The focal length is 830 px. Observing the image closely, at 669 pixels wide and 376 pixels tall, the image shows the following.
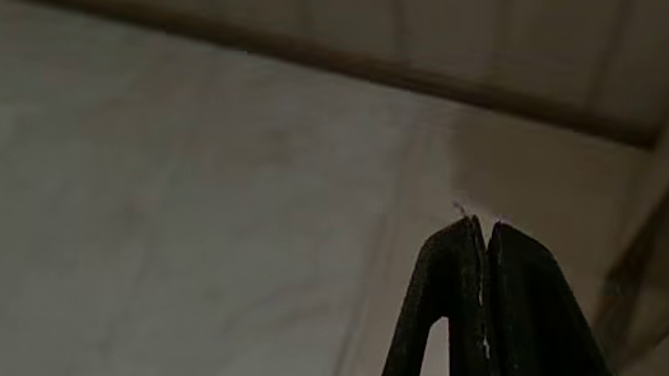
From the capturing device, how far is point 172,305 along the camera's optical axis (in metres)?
1.17

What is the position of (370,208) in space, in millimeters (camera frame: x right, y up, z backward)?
(54, -31, -1175)

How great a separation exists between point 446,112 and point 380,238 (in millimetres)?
213

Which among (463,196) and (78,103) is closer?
(463,196)

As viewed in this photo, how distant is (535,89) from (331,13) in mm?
293

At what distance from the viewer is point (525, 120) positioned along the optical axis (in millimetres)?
1193

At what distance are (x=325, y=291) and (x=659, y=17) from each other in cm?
54.8

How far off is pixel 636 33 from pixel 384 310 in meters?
0.47

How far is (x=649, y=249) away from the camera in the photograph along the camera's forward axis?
1079 millimetres

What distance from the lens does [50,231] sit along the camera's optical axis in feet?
4.09

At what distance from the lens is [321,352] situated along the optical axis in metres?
1.11

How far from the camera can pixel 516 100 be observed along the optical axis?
118.0 centimetres

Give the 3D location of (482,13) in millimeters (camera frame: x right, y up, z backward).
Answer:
(179, 206, -1003)

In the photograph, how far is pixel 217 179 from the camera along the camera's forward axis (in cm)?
123.2

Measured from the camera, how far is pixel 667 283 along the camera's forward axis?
1.06m

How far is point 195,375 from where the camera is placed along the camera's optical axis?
1134 millimetres

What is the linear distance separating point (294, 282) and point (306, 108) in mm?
269

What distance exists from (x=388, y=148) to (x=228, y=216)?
247mm

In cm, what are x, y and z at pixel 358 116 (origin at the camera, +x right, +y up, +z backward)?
(4.0, 10.2, -124.0)
